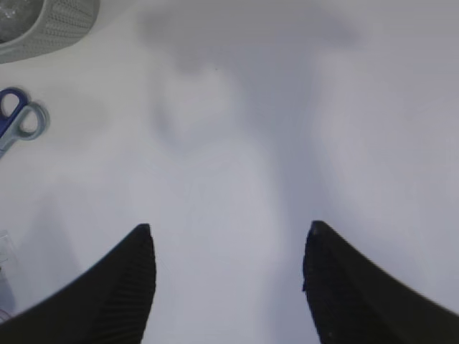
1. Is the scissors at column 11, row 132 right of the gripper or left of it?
Left
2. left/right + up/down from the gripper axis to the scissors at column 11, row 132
196 mm left; 41 mm down
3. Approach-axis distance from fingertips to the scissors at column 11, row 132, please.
216 mm
